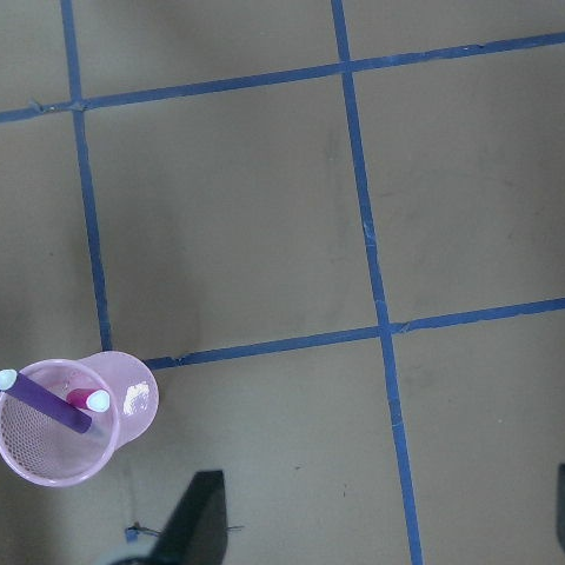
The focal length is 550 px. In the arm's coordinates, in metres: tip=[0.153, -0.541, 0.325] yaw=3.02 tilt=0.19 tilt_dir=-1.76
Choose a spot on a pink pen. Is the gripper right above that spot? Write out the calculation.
Pink pen: at (90, 399)
Going straight down, the gripper lands at: (358, 378)
Offset right in the image ≈ -0.185 m
Offset up in the image ≈ 0.000 m
Image right, in the arm's axes = (cos(yaw), sin(yaw)) = (cos(3.02), sin(3.02)) = (-0.993, 0.121)
Image up, in the arm's axes = (-sin(yaw), cos(yaw)) = (-0.121, -0.993)
Move = offset right × image right + offset up × image up = -0.185 × (-0.993, 0.121) + 0.000 × (-0.121, -0.993) = (0.184, -0.022) m
Target = tip + move = (0.153, -0.541) + (0.184, -0.022) = (0.337, -0.563) m
Distance to move = √(0.184² + (-0.022)²) = 0.185 m
Lined up (within 0.02 m)? 0.185 ≥ 0.02, so no
